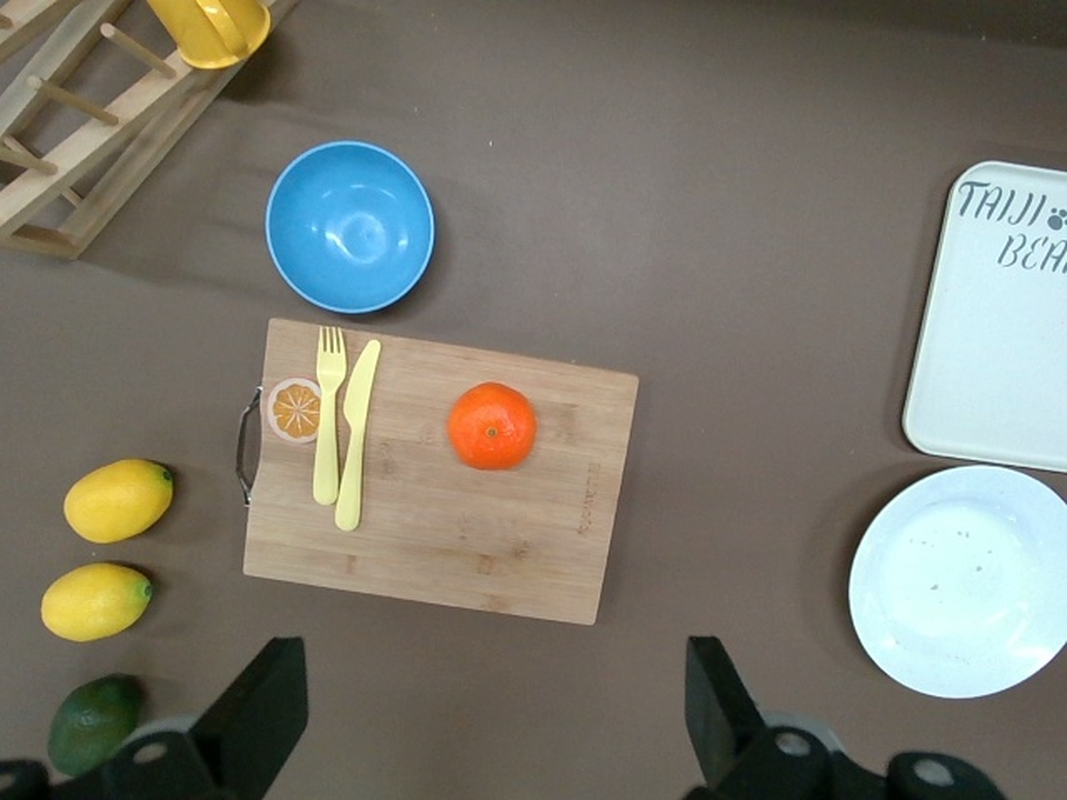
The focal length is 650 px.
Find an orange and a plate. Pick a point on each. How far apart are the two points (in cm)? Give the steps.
Orange: pixel (490, 420), depth: about 52.0 cm
Plate: pixel (957, 587), depth: about 61.7 cm
Offset across the image: about 47.1 cm
Depth offset = 61.7 - 52.0 = 9.7 cm
Distance = sqrt(offset across the image^2 + depth offset^2) = sqrt(47.1^2 + 9.7^2) = 48.1 cm
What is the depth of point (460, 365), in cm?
57.2
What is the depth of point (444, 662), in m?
0.616
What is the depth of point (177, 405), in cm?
58.4
